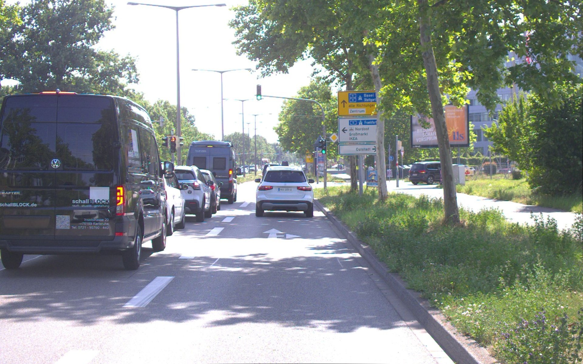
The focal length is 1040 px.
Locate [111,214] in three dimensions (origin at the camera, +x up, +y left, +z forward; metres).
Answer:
(-0.49, 2.44, 14.24)

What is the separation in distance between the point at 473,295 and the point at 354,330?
1561mm

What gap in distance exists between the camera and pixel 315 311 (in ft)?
36.8

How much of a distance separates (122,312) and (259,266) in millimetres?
5415

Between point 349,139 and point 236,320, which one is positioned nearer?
point 236,320

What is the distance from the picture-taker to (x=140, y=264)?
602 inches

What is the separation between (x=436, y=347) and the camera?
905cm

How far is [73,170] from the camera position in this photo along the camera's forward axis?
46.7 ft

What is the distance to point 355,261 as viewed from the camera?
56.3ft

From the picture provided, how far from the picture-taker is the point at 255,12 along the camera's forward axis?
4996 centimetres

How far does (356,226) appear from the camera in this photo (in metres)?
24.5

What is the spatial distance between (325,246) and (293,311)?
9417 millimetres

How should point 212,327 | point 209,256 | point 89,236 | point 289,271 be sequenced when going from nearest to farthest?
point 212,327, point 89,236, point 289,271, point 209,256

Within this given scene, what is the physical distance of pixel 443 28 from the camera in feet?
65.1

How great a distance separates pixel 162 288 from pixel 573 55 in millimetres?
11488

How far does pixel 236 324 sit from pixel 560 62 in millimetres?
14423

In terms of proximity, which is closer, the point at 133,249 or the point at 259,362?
the point at 259,362

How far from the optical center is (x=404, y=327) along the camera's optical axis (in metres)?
10.1

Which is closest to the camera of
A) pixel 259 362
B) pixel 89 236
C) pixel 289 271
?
pixel 259 362

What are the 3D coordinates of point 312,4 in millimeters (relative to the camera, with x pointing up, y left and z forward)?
(5890, -771, 35380)

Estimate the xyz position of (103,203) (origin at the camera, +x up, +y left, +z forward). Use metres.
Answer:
(-0.35, 2.55, 14.29)

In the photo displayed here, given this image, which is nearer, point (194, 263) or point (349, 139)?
point (194, 263)

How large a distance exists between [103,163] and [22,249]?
5.21 ft
